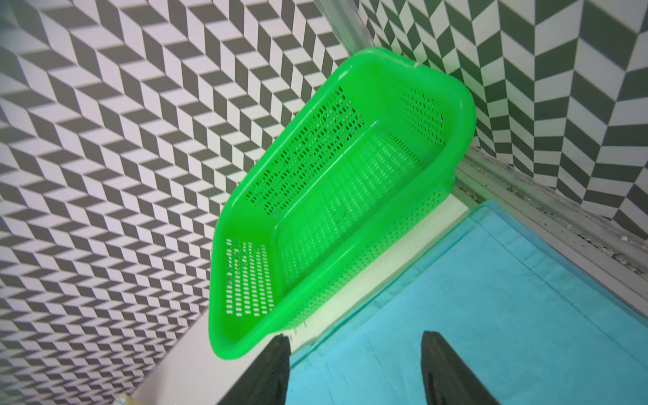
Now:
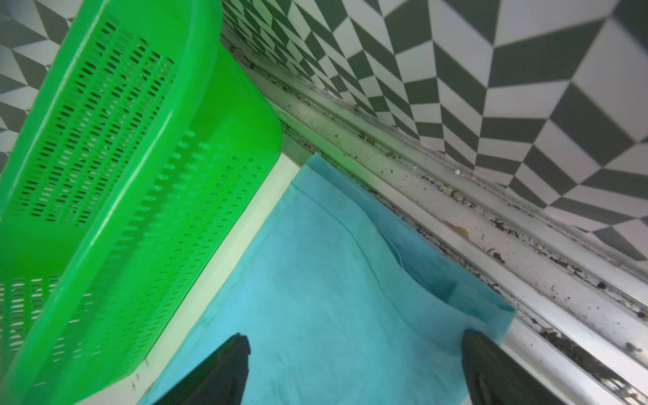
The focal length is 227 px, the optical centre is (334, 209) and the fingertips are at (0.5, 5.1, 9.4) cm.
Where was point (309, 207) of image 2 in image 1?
[483, 237]
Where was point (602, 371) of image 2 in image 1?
out of view
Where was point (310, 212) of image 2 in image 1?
[484, 241]
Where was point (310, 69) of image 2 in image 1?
[475, 133]
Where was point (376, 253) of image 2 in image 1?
[568, 287]
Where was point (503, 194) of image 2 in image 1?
out of view
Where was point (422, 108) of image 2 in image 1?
[605, 182]
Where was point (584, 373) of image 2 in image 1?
out of view
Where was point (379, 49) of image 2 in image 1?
[585, 139]
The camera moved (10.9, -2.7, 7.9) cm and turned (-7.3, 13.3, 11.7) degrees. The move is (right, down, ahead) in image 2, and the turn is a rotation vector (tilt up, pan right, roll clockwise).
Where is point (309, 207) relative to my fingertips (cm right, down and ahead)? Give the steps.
Match in image 1: (483, 237)
Lens distortion: small
With the camera's turn undone = (483, 237) rotated by (7.3, -13.3, -11.7) degrees = (416, 184)
Shift in x = 416 - 309 = 107 px
Pixels from centre = 416 - 334 = 82 px
Depth = (focal length · move right - pixels from centre · move ahead) / shift = (227 · 10.9 - 82 · 7.9) / 107 = (2474.3 - 647.8) / 107 = 1826.5 / 107 = 17.1 cm
Right of the camera = (x - centre x) · depth / focal length = (309 - 334) · 17.1 / 227 = -1.9 cm
Down from the camera = (y - centre y) · depth / focal length = (207 - 209) · 17.1 / 227 = -0.2 cm
From the fingertips = (right, down, depth) - fingertips = (-1.9, -0.2, 17.1) - (0.5, 5.1, 9.4) = (-2.4, -5.3, 7.7) cm
Between the fingers? no
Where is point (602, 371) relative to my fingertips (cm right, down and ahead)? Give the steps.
Match in image 1: out of view, so can't triangulate
Depth by eye ≈ 12.2 cm
Right of the camera ≈ 14.5 cm
Down from the camera ≈ 8.2 cm
From the fingertips = (right, down, depth) - fingertips = (14.5, 8.2, 12.2) - (0.5, 5.1, 9.4) = (14.0, 3.1, 2.8) cm
Between the fingers? no
